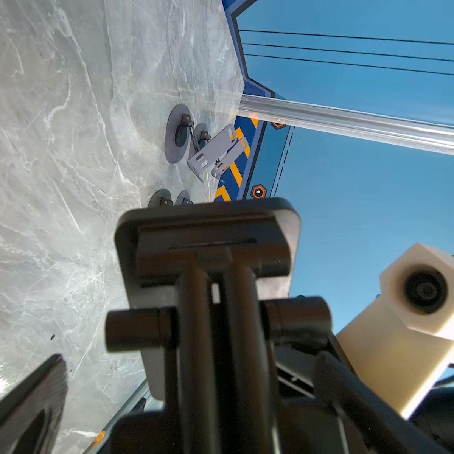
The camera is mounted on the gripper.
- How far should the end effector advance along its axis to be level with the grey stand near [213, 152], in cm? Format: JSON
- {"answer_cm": 31.2}
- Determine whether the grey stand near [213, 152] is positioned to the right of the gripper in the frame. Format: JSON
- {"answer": true}
